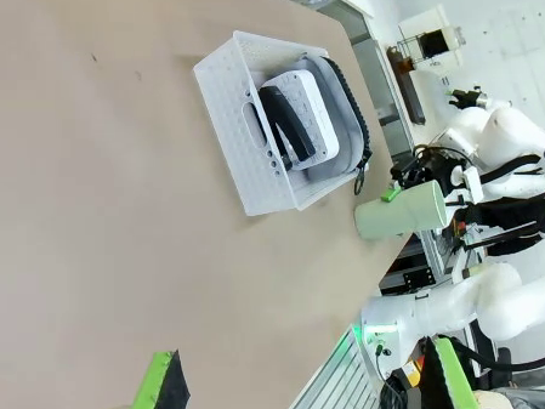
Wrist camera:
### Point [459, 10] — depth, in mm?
2742 mm.

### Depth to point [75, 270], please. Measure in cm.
31.5 cm.

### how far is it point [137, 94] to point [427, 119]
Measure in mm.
1941 mm.

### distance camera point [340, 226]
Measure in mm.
746 mm.

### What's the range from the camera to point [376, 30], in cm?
173.5 cm.

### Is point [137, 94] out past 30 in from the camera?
No.

